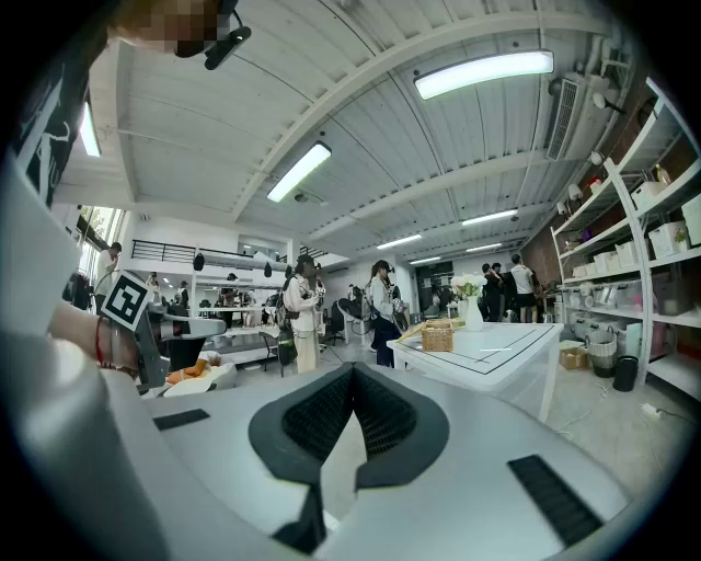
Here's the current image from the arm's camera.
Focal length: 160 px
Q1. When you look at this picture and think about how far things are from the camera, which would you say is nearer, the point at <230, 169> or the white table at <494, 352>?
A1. The white table at <494, 352>

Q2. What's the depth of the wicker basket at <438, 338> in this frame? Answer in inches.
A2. 23.6 in

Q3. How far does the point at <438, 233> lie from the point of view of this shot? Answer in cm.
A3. 425.2 cm

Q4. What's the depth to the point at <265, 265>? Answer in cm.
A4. 285.4 cm

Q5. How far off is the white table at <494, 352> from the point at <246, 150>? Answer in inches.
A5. 115.5 in

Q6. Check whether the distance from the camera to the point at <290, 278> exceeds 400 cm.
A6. Nope

